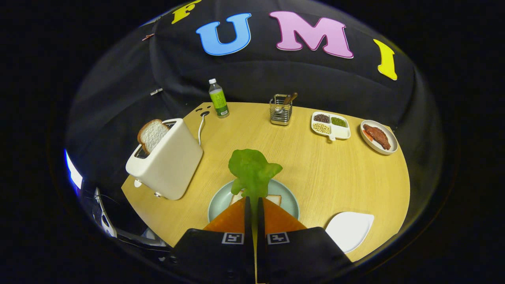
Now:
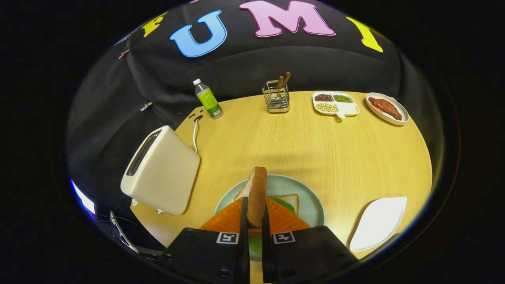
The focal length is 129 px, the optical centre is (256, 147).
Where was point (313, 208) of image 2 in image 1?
[291, 209]
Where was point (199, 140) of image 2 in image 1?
[204, 134]
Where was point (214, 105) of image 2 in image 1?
[223, 105]
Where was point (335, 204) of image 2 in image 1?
[309, 209]
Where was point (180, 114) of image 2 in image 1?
[186, 105]
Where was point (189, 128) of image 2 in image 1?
[195, 121]
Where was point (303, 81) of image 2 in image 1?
[307, 98]
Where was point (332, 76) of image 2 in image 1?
[336, 98]
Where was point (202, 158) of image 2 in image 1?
[205, 152]
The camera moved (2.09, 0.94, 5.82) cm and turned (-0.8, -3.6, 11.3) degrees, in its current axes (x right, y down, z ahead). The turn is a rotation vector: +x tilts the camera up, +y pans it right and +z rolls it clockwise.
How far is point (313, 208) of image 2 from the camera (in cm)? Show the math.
In image 1: (291, 209)
Lens distortion: too large to triangulate
Depth ≈ 18.8 cm
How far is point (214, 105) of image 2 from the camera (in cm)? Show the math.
In image 1: (223, 105)
Lens distortion: too large to triangulate
Depth ≈ 50.3 cm
